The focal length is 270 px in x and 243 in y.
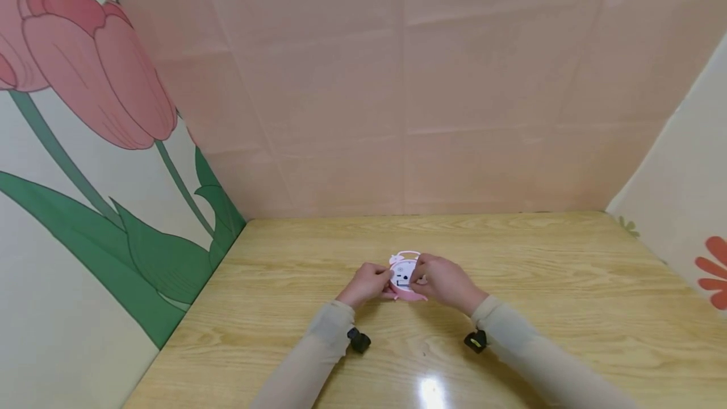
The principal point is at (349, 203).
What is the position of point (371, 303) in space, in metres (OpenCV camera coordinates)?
(0.045, 0.226, 0.548)

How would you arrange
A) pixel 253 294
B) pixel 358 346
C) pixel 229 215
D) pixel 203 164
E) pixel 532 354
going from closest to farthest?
pixel 532 354 < pixel 358 346 < pixel 253 294 < pixel 203 164 < pixel 229 215

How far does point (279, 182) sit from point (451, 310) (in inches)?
21.07

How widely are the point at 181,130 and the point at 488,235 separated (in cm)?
78.7

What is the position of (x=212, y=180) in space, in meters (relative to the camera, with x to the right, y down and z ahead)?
(-0.360, -0.068, 0.711)

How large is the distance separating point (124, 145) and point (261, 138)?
0.258 metres

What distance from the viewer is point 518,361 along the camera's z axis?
364 mm

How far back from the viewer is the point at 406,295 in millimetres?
547

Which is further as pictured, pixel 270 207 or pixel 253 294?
pixel 270 207

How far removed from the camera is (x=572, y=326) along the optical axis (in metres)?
0.468

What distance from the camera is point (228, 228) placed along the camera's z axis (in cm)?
76.3

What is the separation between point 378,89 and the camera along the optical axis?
54.9cm

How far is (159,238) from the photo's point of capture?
52.7 cm

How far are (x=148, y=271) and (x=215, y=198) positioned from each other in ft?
0.882

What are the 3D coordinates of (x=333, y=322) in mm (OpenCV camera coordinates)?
(-24, 206, 423)

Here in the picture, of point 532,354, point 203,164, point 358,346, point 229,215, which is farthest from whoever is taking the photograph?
point 229,215

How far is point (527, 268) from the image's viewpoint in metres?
0.586

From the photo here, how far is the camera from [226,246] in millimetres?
751

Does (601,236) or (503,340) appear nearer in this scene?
(503,340)

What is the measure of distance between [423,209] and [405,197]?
76mm

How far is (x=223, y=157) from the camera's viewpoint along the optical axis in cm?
68.3

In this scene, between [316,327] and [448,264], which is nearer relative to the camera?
[316,327]

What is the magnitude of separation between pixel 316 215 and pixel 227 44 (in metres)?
0.506
